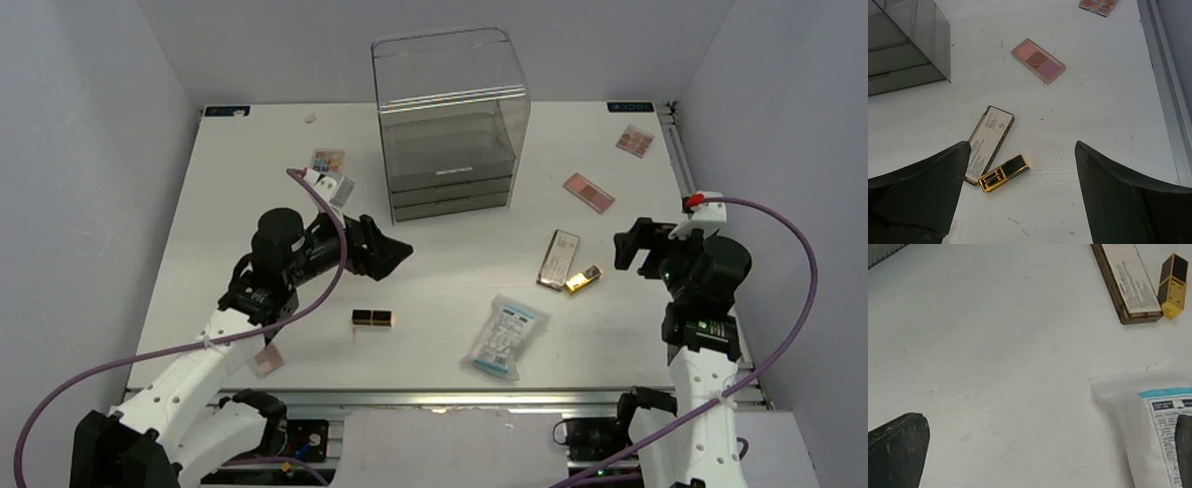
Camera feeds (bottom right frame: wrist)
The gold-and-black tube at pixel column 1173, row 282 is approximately 3.2 centimetres in width.
